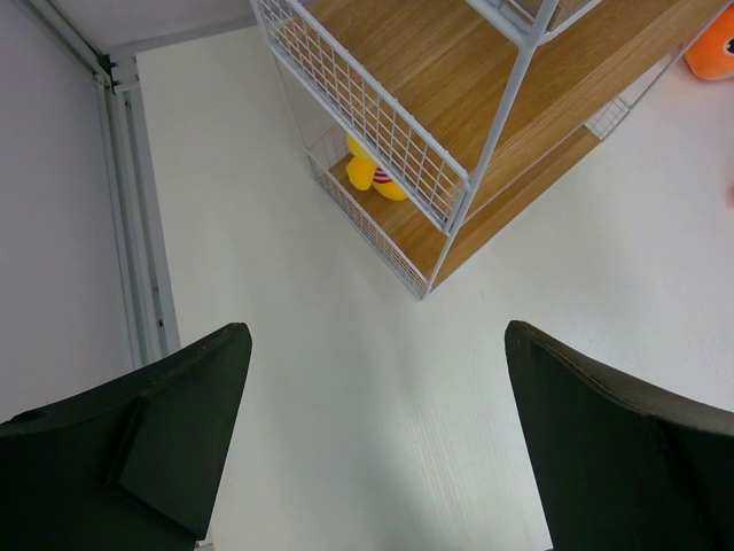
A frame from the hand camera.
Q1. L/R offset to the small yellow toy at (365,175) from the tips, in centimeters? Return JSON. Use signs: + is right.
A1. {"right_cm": -1.2}

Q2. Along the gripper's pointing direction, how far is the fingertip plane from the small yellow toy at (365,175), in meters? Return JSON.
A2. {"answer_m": 0.290}

